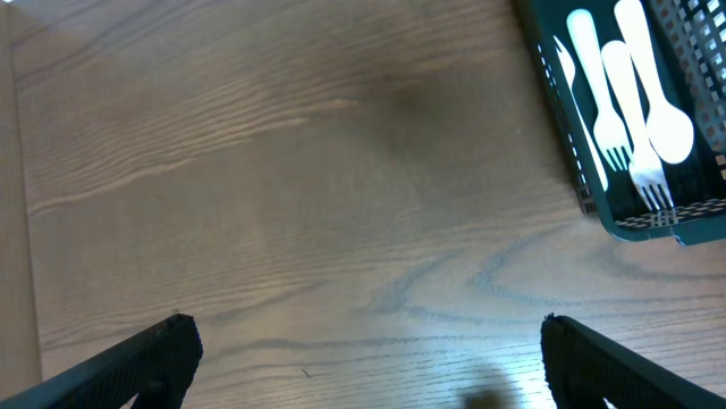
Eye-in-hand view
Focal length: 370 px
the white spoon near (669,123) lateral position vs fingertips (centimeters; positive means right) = +26.9
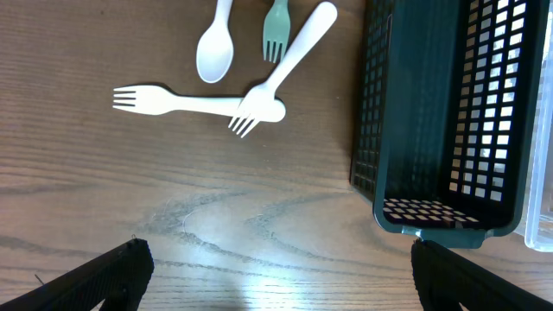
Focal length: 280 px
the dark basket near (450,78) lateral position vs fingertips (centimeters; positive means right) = +18.5
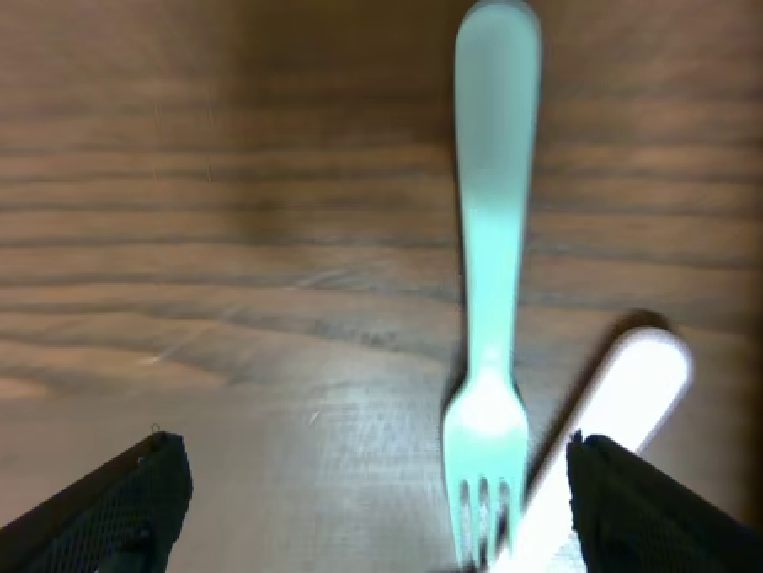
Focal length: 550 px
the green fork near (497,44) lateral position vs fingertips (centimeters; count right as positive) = +3.4
